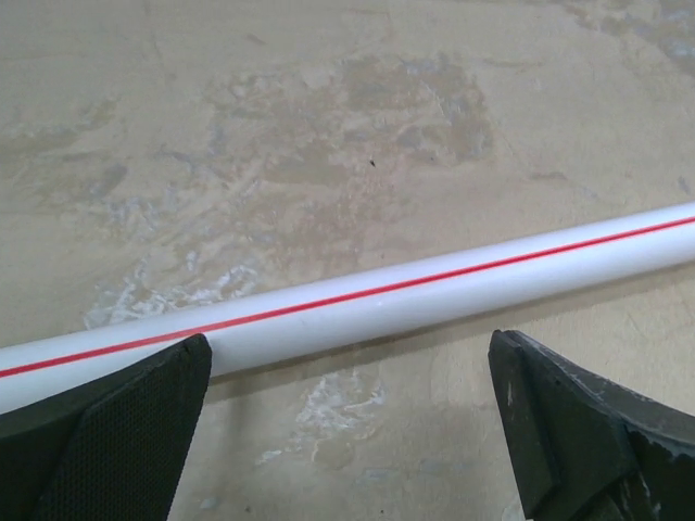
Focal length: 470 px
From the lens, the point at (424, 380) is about 7 inches away.
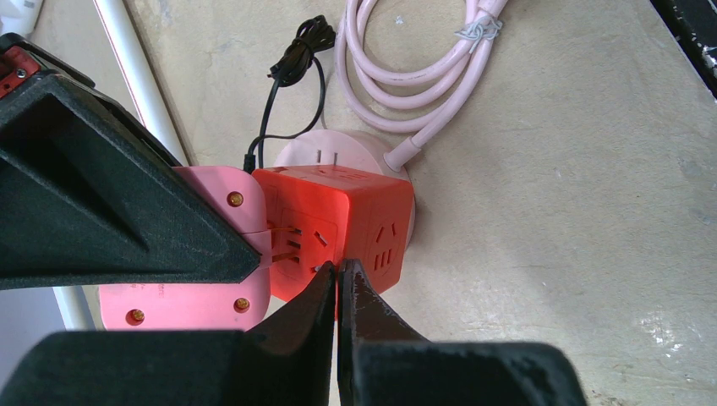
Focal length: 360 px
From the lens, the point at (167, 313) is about 5 inches away.
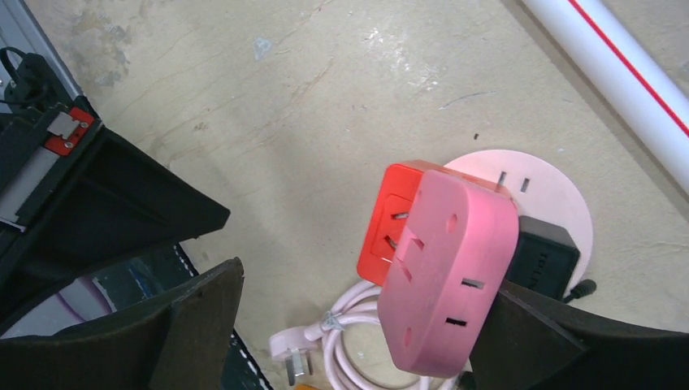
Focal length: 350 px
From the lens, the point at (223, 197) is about 12 inches away.
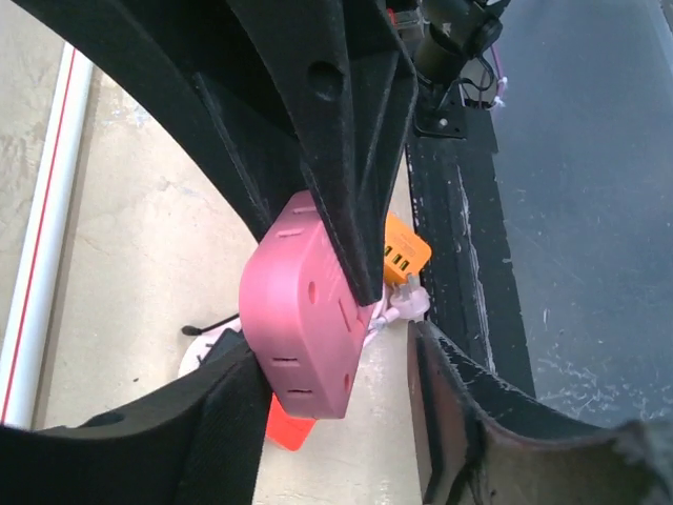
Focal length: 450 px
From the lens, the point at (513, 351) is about 18 inches away.
